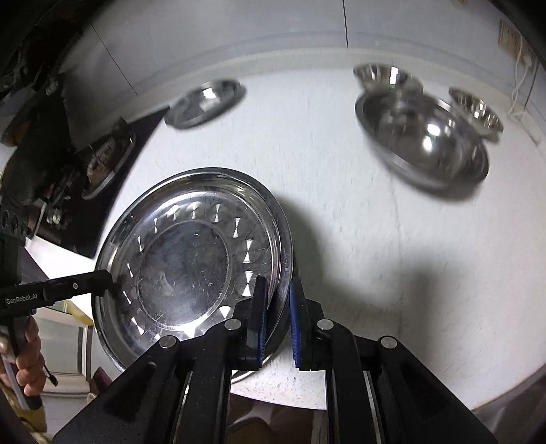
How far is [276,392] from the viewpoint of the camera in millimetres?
128

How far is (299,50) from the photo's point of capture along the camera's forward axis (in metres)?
0.315

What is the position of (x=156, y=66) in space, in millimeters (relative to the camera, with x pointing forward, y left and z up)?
(351, 282, 382)

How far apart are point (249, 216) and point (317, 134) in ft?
0.543

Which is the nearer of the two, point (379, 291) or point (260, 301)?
point (260, 301)

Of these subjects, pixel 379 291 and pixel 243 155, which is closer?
pixel 379 291

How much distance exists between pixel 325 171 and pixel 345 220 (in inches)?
2.55

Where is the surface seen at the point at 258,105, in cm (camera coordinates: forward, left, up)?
(31.0, 2.3, 19.2)

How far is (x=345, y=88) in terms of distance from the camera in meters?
0.290

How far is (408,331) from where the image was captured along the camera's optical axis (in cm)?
12.8

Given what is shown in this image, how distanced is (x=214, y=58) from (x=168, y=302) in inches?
18.54

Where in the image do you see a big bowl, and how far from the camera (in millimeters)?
(424, 143), 201 millimeters

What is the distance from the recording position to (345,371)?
0.170 ft

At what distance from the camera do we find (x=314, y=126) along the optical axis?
0.847ft

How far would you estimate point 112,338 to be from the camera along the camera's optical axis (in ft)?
0.380

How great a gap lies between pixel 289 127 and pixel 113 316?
0.970 ft

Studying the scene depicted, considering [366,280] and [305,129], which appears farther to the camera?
[305,129]

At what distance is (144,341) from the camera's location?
0.385 ft
